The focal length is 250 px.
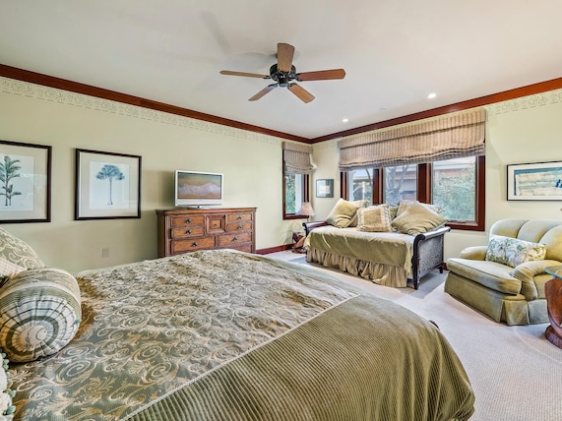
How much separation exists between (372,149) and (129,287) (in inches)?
185

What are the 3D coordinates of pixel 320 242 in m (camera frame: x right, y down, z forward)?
(0.70, 0.56, 4.41)

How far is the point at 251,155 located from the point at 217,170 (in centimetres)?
84

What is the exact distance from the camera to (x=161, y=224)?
3679 mm

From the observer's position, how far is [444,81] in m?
3.11

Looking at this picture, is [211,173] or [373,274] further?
[211,173]

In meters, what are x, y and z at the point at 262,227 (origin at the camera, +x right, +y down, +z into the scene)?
(-0.38, 0.36, 5.31)

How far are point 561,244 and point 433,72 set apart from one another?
221 centimetres

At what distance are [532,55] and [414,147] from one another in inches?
73.7

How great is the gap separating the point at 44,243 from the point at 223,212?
2.22 metres

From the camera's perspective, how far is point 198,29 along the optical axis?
87.0 inches

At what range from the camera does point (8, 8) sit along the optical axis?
2010mm

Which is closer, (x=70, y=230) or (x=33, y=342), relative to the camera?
(x=33, y=342)

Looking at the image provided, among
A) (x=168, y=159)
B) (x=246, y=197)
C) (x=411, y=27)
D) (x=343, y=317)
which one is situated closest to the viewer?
(x=343, y=317)

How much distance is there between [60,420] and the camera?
0.54 m

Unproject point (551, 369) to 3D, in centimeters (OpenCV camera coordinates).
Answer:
(185, 109, 168)

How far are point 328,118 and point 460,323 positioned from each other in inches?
144

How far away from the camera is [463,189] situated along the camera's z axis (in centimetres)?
401

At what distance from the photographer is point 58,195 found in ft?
10.5

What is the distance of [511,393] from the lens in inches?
58.6

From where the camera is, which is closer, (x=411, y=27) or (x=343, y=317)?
(x=343, y=317)

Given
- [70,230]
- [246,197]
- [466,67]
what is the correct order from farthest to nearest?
[246,197], [70,230], [466,67]

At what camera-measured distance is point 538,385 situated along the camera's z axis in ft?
5.09
